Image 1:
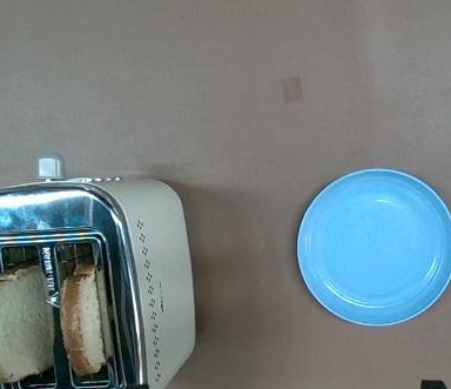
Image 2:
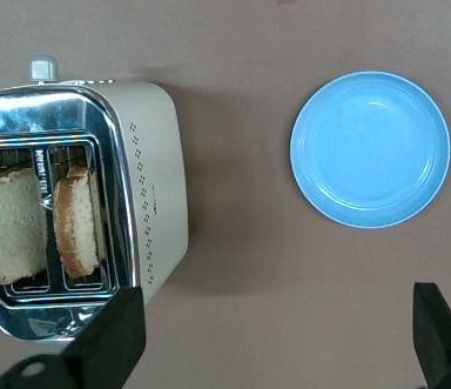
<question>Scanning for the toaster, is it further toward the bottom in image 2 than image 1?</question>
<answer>no</answer>
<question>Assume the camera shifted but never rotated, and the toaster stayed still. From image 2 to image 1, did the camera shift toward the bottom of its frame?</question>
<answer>no</answer>
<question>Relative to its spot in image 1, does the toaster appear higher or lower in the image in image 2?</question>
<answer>higher</answer>
